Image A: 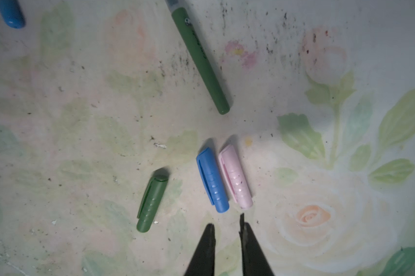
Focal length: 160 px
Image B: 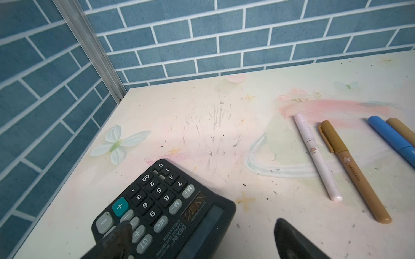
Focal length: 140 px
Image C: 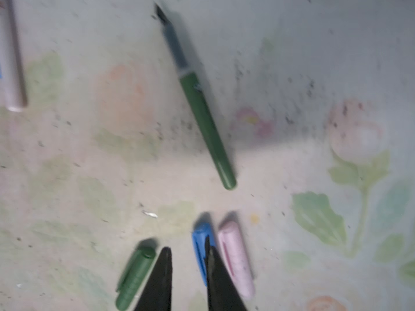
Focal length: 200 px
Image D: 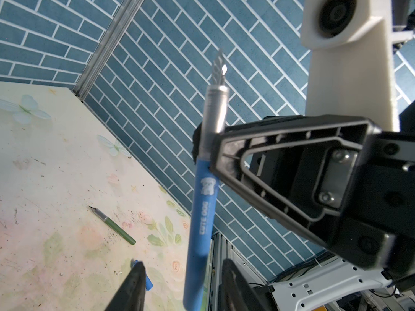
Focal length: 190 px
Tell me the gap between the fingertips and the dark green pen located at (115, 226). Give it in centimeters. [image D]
34.6cm

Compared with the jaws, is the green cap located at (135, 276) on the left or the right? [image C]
left

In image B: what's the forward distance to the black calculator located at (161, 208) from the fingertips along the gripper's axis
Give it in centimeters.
5.9cm

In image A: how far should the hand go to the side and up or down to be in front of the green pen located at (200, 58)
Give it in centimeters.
left: 1.8cm / up: 8.2cm

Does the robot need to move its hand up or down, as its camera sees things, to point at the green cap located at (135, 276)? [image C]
down

